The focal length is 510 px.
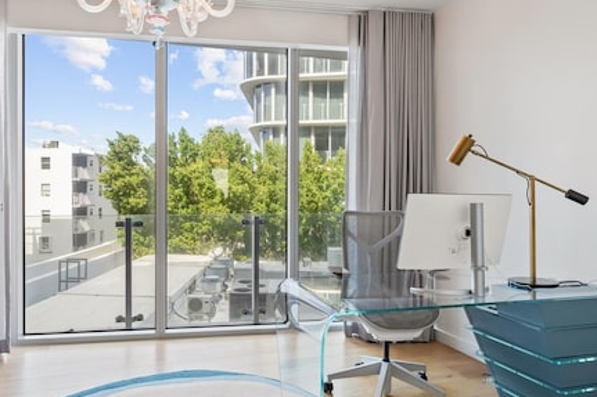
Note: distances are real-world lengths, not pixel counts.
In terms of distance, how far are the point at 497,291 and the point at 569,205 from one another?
897mm

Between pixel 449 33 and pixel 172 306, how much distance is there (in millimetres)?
3083

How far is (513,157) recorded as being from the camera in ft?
11.0

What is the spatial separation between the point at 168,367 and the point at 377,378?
1333 millimetres

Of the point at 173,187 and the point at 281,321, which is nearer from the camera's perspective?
the point at 281,321

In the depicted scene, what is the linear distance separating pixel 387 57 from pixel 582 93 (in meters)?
1.59

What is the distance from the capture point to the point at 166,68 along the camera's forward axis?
399 centimetres

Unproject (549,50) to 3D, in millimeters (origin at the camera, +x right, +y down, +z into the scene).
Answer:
(1467, -869, 3078)

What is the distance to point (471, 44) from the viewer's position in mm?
3791

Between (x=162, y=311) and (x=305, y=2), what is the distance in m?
2.64

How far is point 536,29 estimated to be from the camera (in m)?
3.18

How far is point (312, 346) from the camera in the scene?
6.27 feet

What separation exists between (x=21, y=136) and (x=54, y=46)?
740 mm

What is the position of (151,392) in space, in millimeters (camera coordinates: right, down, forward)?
(-829, 1094, 2784)

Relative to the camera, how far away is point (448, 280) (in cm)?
247

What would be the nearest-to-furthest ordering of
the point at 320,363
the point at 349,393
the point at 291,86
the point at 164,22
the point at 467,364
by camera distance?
the point at 320,363, the point at 164,22, the point at 349,393, the point at 467,364, the point at 291,86

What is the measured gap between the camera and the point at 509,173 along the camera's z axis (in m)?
3.38

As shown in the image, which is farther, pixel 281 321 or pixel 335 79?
pixel 335 79

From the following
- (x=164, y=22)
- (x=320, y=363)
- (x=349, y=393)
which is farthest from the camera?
(x=349, y=393)

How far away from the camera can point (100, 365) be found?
3232 mm

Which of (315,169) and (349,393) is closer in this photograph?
(349,393)

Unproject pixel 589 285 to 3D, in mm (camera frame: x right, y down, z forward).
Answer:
(1430, 432, 2575)

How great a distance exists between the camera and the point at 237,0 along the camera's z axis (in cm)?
381
